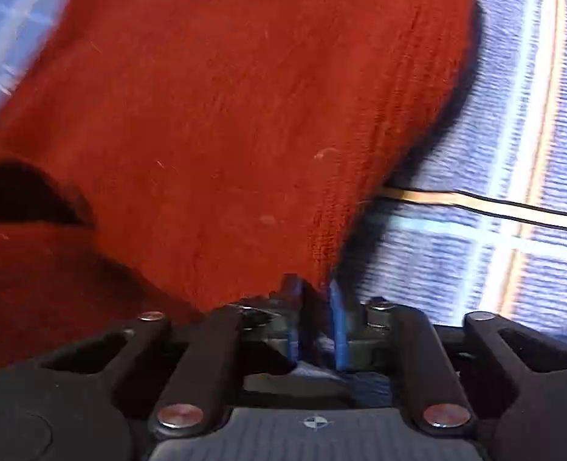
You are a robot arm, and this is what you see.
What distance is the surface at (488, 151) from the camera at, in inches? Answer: 7.1 in
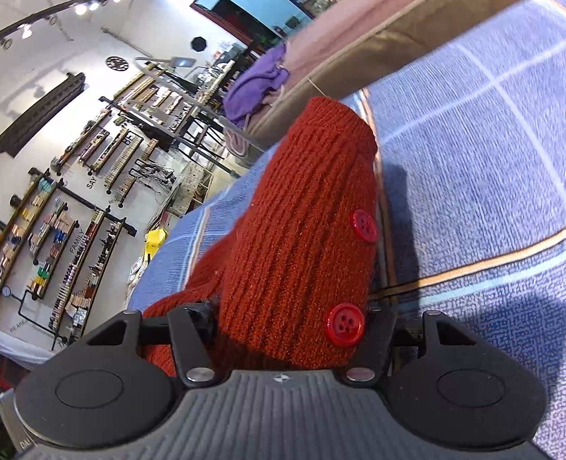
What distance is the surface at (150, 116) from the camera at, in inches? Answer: 131.4 in
